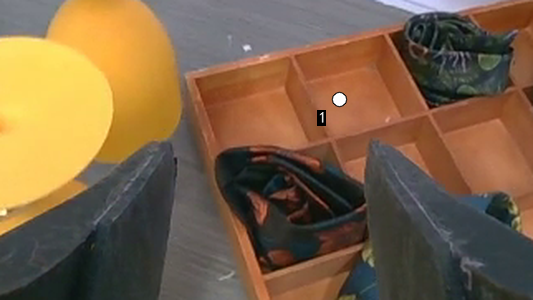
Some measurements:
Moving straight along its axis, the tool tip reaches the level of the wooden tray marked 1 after 26.2 cm.
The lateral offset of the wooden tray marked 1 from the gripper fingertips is 5.6 cm right.
